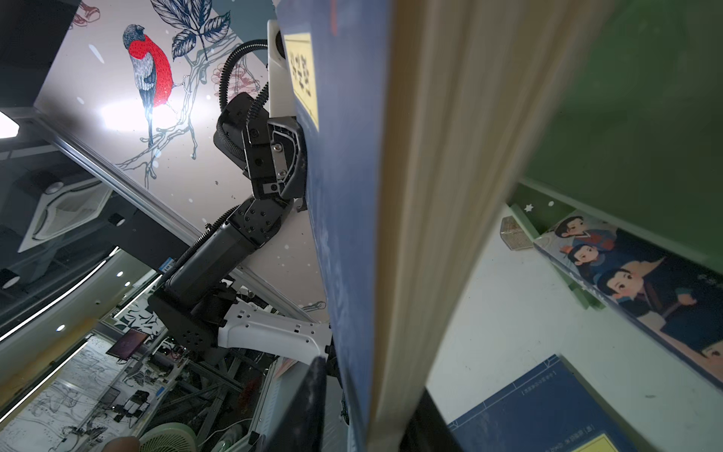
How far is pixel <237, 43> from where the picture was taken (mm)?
572

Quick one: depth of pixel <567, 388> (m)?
0.300

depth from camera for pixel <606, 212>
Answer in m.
0.120

